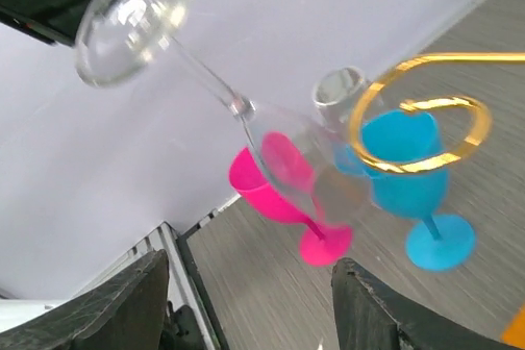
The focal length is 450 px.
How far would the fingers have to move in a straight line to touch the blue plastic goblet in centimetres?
Approx. 32.5 cm.

